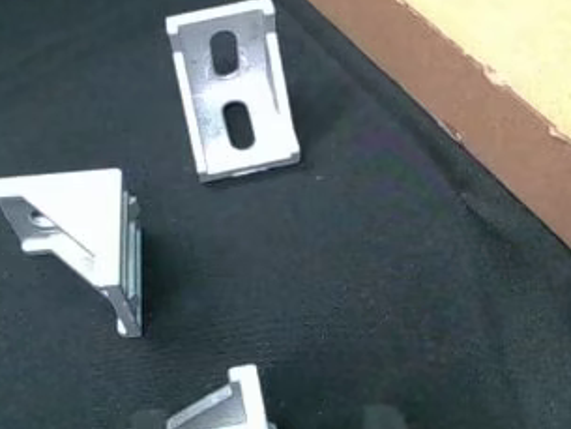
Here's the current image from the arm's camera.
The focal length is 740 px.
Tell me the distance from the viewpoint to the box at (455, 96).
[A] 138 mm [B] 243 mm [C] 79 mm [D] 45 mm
B
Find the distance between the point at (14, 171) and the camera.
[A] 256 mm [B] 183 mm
A
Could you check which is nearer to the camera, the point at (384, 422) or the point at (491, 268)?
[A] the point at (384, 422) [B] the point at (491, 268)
A
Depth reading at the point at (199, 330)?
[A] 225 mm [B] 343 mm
A
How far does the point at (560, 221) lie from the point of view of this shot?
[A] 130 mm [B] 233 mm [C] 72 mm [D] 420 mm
B
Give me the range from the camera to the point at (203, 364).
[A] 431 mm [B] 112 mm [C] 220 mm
C
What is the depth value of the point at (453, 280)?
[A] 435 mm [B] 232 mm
B
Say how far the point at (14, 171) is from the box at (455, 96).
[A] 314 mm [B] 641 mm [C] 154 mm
C
